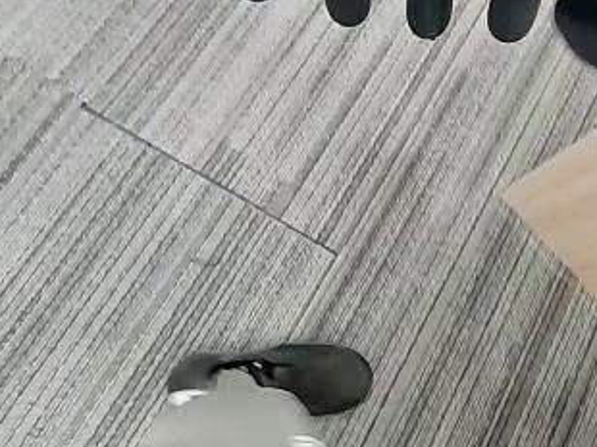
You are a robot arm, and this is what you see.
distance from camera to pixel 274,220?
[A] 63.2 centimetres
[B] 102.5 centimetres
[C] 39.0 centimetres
[A] 63.2 centimetres
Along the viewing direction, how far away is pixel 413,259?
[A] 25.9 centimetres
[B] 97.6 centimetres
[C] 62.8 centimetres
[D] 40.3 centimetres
[C] 62.8 centimetres
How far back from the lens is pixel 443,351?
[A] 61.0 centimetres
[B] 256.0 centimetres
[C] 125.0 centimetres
[A] 61.0 centimetres
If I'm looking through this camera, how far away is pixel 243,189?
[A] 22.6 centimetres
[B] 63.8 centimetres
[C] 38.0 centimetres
[B] 63.8 centimetres
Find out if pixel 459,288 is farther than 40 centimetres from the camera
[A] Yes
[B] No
[A] Yes
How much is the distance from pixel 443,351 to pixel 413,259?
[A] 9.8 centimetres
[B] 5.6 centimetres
[A] 9.8 centimetres
